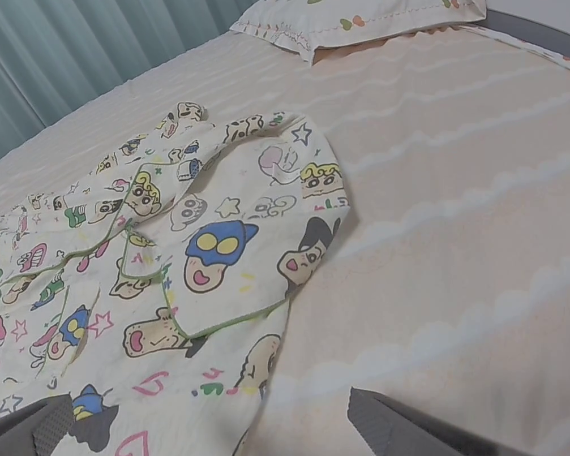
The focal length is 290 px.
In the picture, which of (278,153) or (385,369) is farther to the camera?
(278,153)

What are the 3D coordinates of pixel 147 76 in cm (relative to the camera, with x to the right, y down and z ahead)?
(-49.1, -59.6, 96.9)

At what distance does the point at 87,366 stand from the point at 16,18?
1.85 metres

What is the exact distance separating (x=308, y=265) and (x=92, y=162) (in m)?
0.46

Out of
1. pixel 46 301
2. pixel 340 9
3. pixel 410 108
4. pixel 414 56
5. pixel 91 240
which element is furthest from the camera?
pixel 340 9

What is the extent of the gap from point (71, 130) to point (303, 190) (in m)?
0.94

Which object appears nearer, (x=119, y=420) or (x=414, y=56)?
(x=119, y=420)

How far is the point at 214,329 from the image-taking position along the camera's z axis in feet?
0.53

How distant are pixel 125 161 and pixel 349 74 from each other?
341 millimetres

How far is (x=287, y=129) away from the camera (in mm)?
291

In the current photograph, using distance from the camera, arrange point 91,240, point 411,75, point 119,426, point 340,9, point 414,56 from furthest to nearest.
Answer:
1. point 340,9
2. point 414,56
3. point 411,75
4. point 91,240
5. point 119,426

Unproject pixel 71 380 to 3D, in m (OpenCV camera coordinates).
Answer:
(-0.139, 0.104, 0.146)

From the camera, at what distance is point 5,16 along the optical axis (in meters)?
0.87

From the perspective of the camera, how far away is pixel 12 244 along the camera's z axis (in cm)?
31.2

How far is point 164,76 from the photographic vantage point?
823mm

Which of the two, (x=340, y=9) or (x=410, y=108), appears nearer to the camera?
(x=410, y=108)

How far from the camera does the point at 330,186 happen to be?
0.21 m

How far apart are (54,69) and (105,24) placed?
0.38 m

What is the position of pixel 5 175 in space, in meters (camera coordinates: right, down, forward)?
(-0.959, -0.217, 0.723)

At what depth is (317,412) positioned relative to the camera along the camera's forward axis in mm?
128

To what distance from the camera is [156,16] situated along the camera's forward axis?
1.21 metres

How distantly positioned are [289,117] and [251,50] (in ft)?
1.73

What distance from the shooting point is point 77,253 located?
0.821ft
